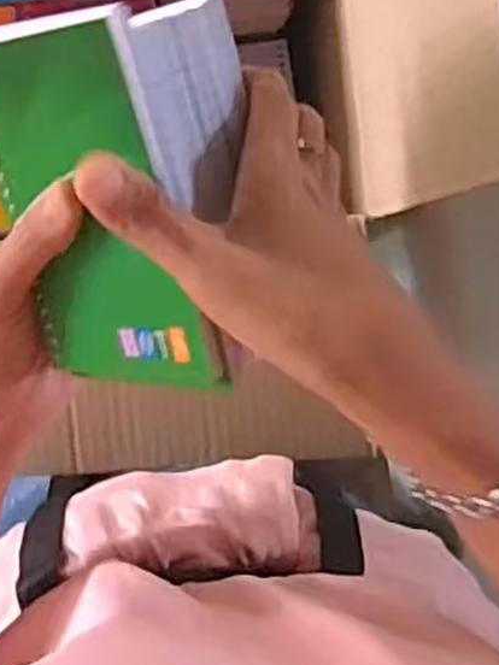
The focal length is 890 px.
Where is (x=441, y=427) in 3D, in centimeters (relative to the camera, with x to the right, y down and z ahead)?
(5.5, 2.6, 28.0)

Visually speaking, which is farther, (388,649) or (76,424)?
(76,424)

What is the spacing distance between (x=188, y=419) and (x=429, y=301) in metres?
0.160

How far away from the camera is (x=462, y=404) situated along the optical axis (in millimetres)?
279

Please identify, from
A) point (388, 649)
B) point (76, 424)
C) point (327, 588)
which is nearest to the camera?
point (388, 649)

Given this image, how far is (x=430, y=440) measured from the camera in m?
0.281

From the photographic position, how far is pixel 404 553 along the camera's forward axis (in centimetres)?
45.3

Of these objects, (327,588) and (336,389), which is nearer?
(336,389)

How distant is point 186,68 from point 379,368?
0.122 meters

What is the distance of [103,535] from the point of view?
43.0cm

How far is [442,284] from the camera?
547 millimetres

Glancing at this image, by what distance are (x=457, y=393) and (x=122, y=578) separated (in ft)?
0.502

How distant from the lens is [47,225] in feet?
1.017

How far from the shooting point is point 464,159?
41.2 centimetres

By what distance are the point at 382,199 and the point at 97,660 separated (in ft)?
0.963

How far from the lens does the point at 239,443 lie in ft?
1.752

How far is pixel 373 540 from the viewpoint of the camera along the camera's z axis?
1.501 feet

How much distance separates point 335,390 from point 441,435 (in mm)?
33

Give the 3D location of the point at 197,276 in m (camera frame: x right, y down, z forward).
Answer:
(-0.017, -0.018, 0.280)

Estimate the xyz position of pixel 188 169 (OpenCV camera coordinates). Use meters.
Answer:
(-0.021, -0.056, 0.301)

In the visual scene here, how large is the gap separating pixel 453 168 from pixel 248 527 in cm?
18.9

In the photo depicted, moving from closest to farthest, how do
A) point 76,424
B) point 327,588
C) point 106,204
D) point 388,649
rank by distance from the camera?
point 106,204 < point 388,649 < point 327,588 < point 76,424
